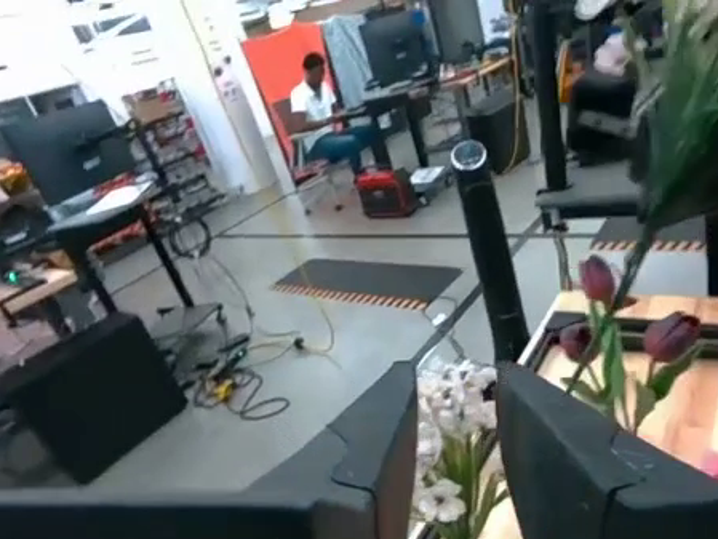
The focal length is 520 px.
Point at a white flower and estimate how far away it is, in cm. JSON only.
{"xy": [440, 506], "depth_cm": 39.3}
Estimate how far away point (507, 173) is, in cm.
452.1
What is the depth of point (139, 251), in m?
5.57
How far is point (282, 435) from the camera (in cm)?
235.2
